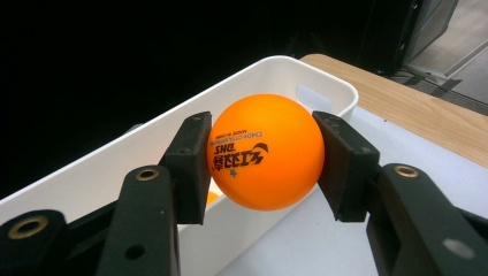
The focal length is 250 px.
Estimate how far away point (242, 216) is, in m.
0.17
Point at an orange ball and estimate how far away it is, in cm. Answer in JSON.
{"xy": [266, 146], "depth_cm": 7.8}
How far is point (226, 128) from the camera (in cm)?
8.4
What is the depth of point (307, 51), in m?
1.40
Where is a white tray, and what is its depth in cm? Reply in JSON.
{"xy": [76, 190], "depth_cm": 18.3}
